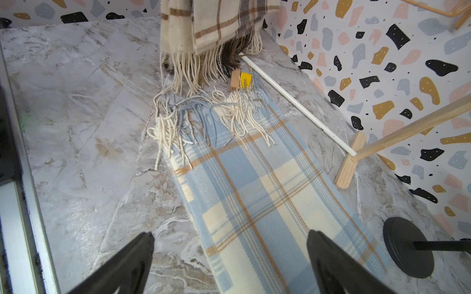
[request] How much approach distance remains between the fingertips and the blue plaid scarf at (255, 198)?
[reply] 18.4 centimeters
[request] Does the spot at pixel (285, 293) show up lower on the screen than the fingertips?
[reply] yes
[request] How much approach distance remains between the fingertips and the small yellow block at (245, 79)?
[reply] 41.9 centimeters
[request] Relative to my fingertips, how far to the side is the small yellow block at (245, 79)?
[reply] 3.4 centimeters to the right
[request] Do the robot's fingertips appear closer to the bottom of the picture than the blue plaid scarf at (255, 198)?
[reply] yes
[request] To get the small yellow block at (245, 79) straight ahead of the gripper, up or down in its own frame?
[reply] up
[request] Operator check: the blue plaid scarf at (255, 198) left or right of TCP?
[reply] right
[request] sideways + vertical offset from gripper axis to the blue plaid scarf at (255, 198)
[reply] 4.3 centimeters to the right and 14.1 centimeters down
